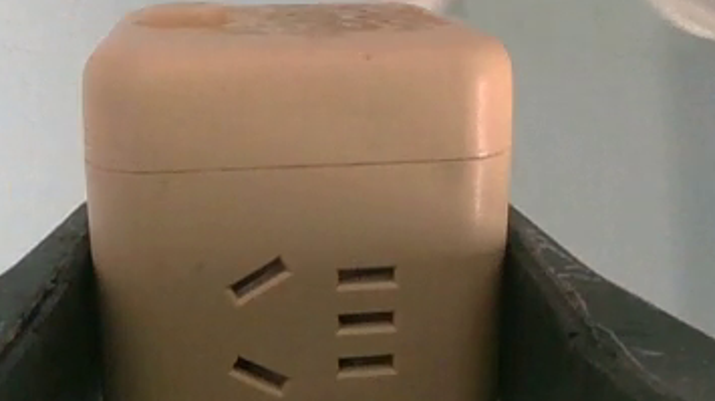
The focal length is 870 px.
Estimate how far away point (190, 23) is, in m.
0.115
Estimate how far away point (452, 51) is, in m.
0.108
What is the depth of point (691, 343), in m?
0.087
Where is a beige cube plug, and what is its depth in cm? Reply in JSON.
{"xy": [303, 125], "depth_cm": 10.6}
